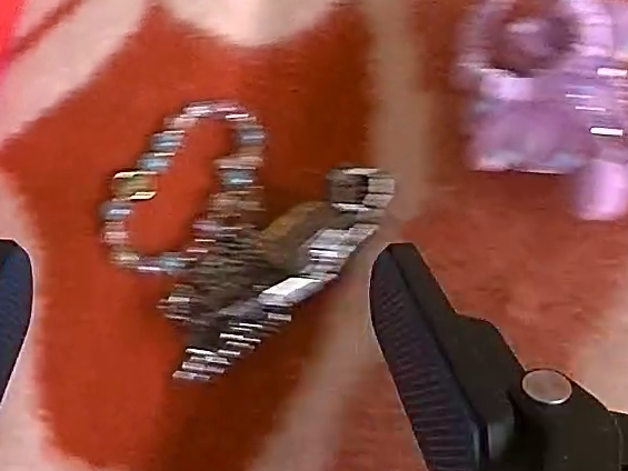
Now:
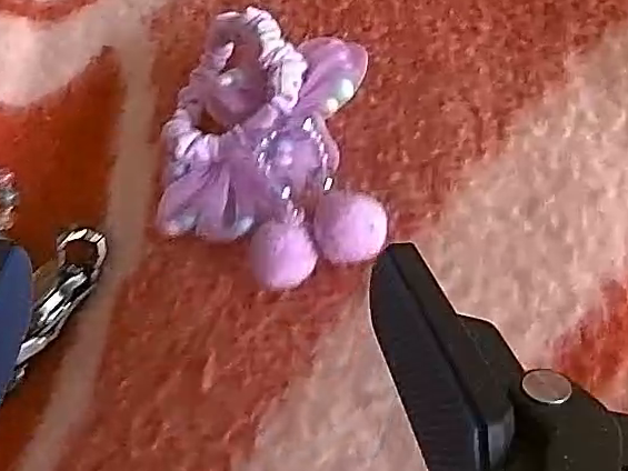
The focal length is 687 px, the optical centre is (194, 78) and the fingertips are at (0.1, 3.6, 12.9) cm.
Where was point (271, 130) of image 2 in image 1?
[575, 75]
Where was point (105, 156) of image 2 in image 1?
[361, 100]
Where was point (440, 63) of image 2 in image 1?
out of view
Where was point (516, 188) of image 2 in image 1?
out of view
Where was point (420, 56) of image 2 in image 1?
out of view
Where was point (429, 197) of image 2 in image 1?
out of view
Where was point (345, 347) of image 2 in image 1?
out of view
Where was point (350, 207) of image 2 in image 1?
out of view
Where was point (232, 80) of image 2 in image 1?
[536, 27]
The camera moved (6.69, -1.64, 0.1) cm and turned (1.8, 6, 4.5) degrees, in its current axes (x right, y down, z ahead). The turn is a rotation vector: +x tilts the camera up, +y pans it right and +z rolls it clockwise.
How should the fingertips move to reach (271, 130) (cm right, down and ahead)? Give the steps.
In image 1: (575, 75)
Lens distortion: too large to triangulate
Depth ≈ 17.4 cm
Right of the camera = (x − centre x) × depth ÷ focal length = (271 − 194) × 17.4 ÷ 687 = 2.0 cm
Down from the camera = (y − centre y) × depth ÷ focal length = (130 − 78) × 17.4 ÷ 687 = 1.3 cm
Offset = (right, down, depth) − fingertips = (2.0, 1.3, 17.4) − (0.1, 3.6, 12.9) = (1.9, -2.3, 4.5) cm
Would closing now pinch that exact spot? no
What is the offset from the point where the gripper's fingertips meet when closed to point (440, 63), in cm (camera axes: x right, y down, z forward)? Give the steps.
In image 1: out of view, so can't triangulate
Depth ≈ 17.5 cm
Right of the camera ≈ 6.6 cm
Down from the camera ≈ -0.4 cm
Offset = (right, down, depth) − fingertips = (6.6, -0.4, 17.5) − (0.1, 3.6, 12.9) = (6.5, -4.0, 4.6) cm
Would closing now pinch that exact spot? no
